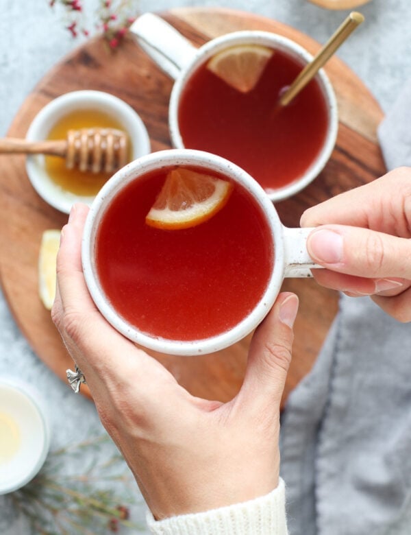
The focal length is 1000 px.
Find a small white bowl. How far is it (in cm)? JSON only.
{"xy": [63, 110], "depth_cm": 58.7}
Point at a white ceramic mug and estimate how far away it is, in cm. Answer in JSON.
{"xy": [279, 235], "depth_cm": 45.0}
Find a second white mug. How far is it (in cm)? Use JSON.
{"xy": [249, 136], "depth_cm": 56.3}
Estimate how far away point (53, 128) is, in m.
0.592
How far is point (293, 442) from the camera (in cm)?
61.0
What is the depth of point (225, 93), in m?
0.562
